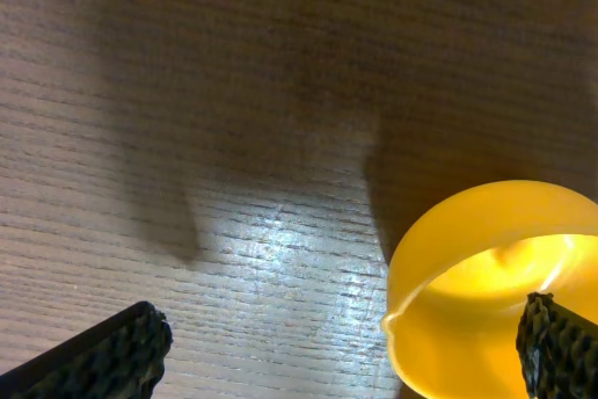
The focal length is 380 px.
Q1. Horizontal and vertical move so the jaws point at the bright yellow scoop? In m, please. Format: JSON Count right and down as positive.
A1. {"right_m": 0.035, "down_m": -0.032}

Q2. depth of the bright yellow scoop
In m, please. Format: JSON
A2. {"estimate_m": 0.073}

